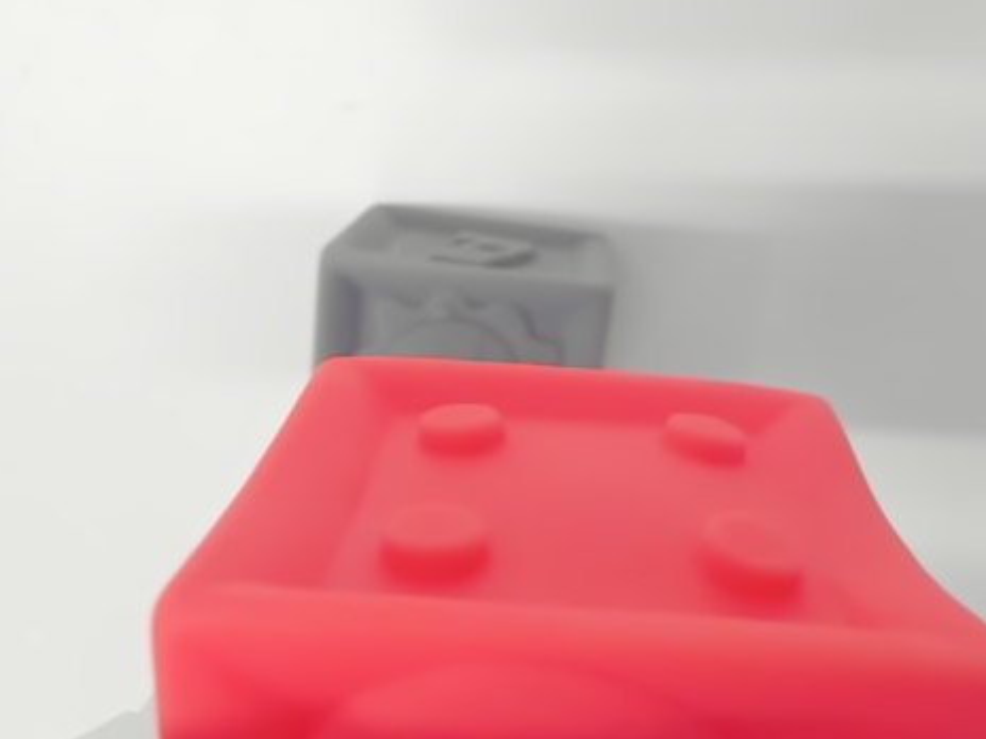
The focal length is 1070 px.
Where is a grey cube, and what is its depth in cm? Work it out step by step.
Pixel: (417, 281)
Edges: (320, 283), (613, 288)
Size in pixels = √((613 − 320)² + (288 − 283)²) = 293 px
Real size ≈ 5.4 cm
Depth = focal length × real size / size in pixels = 1070 × 5.4 / 293 = 19.7 cm
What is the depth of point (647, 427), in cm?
10.5
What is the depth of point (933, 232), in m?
0.246
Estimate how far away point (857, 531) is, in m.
0.090
